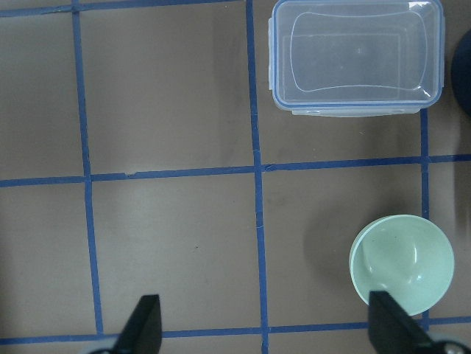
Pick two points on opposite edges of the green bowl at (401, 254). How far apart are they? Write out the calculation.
Physical span ≈ 14.1 cm
Opposite edges: (351, 248), (452, 276)
Span in the image = √((452 − 351)² + (276 − 248)²) = 105 px
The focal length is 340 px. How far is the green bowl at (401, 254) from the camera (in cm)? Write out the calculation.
Depth = focal length × physical span / span in the image = 340 × 14.1 / 105 = 45.7 cm
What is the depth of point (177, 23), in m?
0.470
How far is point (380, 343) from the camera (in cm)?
13.3
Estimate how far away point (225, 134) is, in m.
0.481
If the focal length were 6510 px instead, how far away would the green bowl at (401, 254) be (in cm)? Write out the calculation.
Depth = focal length × physical span / span in the image = 6510 × 14.1 / 105 = 874.2 cm
